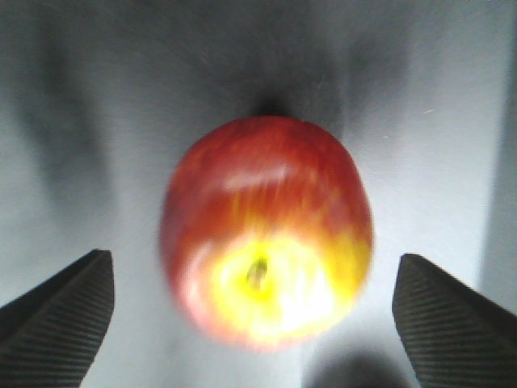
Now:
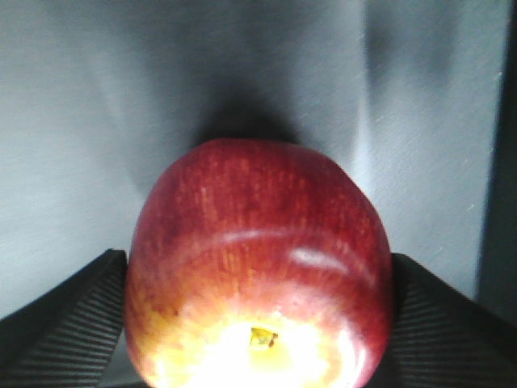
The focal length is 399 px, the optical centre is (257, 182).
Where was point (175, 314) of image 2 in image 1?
moved
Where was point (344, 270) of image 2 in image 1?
moved
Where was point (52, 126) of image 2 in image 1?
[248, 376]
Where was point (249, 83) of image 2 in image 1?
[383, 377]
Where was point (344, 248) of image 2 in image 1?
moved
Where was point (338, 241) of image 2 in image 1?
moved
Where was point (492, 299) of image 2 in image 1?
out of view
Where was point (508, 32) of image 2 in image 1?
out of view
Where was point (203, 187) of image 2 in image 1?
moved
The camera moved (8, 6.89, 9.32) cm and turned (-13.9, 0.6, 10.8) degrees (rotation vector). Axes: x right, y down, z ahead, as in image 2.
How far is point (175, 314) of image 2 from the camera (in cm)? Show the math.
Match in image 1: it moved, so can't triangulate
Estimated depth ≈ 8.6 cm
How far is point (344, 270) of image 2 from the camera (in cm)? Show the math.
Match in image 1: it moved, so can't triangulate
Estimated depth ≈ 8.9 cm
